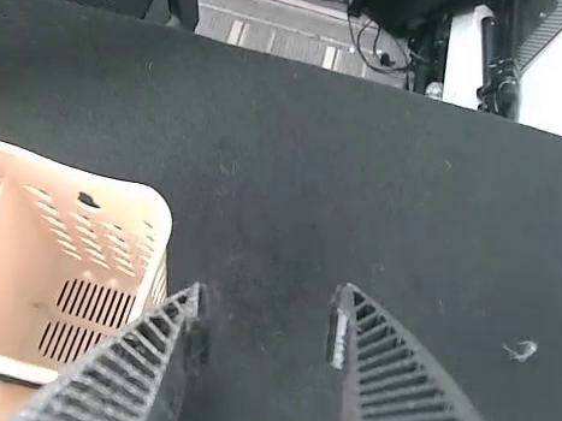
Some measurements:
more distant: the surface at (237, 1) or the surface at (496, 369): the surface at (237, 1)
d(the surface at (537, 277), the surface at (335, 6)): 34.8 in
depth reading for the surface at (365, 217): 14.9 in
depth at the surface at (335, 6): 44.6 in
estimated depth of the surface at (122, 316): 13.2 in
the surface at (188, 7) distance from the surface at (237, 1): 19.5 in
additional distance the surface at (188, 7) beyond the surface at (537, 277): 10.8 in
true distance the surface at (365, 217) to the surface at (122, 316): 6.9 in
